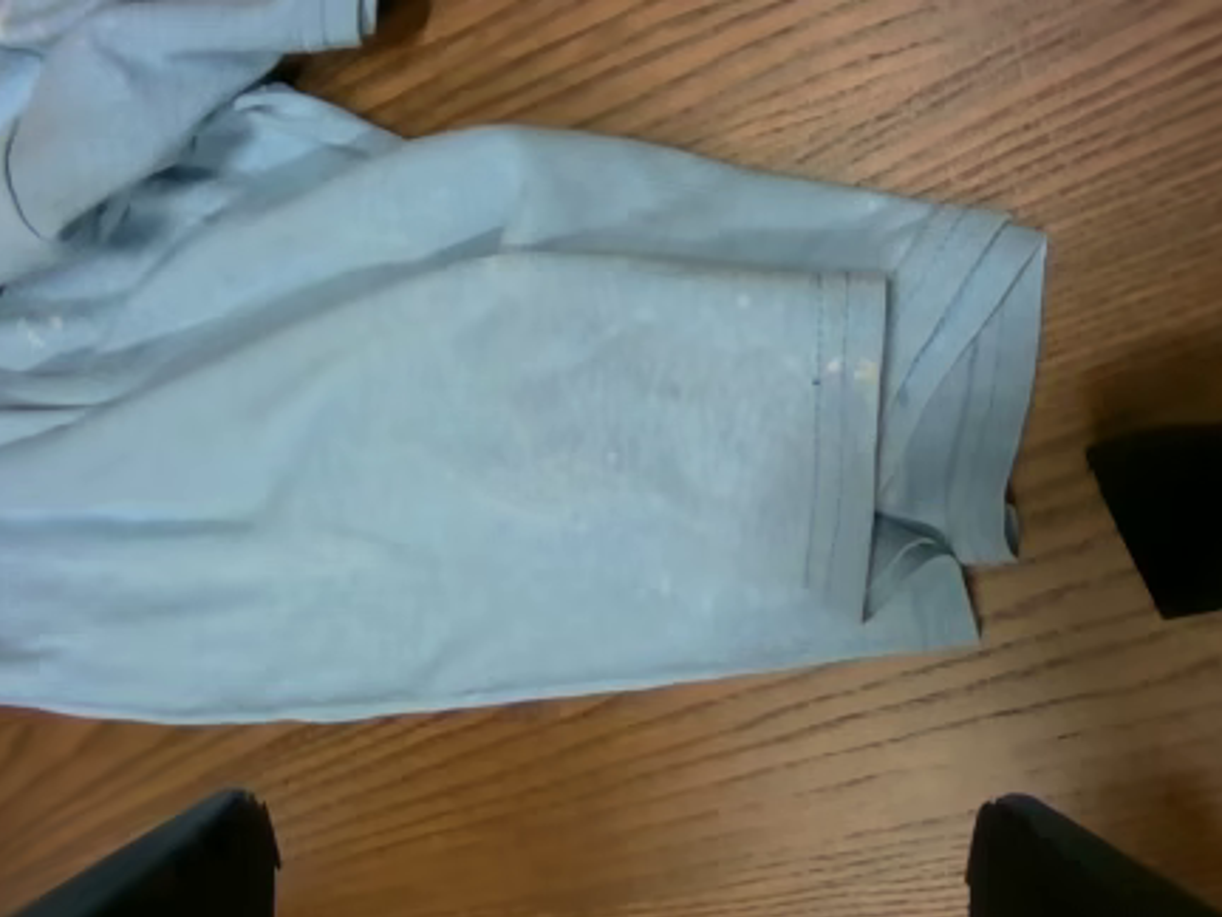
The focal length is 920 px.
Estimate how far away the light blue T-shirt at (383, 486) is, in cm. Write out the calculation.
Actual size: about 19.4 cm
Edge pixels: (383, 131), (383, 711)
Size in the image = 711 - 131 = 580 px
Depth = focal length * actual size / size in the image = 920 * 19.4 / 580 = 30.8 cm
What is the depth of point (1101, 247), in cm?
21.8
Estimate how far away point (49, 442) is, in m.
0.351
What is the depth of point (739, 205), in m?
0.243
